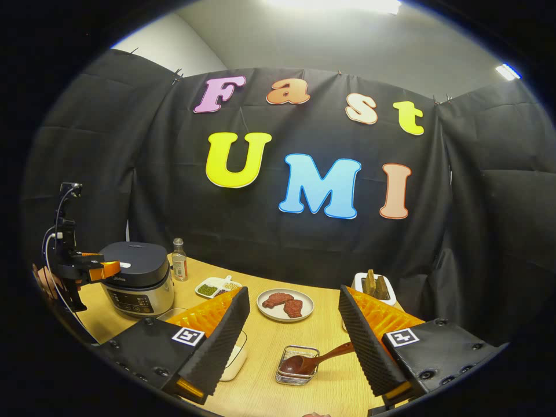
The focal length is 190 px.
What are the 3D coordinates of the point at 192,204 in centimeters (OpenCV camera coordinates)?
(-43.1, -2.2, 87.6)

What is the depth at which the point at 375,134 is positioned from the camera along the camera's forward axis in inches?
31.00

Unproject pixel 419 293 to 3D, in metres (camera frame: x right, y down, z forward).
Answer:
(0.705, 0.495, 0.657)

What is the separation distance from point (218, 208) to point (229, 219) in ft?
0.251

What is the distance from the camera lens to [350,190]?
0.793m

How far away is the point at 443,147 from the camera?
2.290ft

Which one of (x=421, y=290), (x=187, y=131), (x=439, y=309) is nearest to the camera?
(x=439, y=309)

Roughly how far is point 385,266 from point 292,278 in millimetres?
466

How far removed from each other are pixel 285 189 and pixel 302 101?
55.6 cm

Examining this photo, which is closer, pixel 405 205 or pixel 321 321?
pixel 321 321

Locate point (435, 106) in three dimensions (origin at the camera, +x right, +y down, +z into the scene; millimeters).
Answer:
(1020, -793, 717)

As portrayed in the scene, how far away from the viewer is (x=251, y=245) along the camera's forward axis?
2.790 feet

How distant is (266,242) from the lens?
84.2cm

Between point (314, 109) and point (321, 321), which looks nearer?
point (321, 321)

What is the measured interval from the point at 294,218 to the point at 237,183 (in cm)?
31.8

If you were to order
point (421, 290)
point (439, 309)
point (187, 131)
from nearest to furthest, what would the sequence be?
1. point (439, 309)
2. point (421, 290)
3. point (187, 131)

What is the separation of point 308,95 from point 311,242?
87.4 cm

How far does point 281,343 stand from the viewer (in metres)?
0.377

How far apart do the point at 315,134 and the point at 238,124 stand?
1.282 ft

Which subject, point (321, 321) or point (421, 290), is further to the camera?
point (421, 290)

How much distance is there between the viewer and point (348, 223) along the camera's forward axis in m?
0.795

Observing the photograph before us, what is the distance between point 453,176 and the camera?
0.653 m

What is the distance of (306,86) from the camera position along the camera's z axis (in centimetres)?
83.8
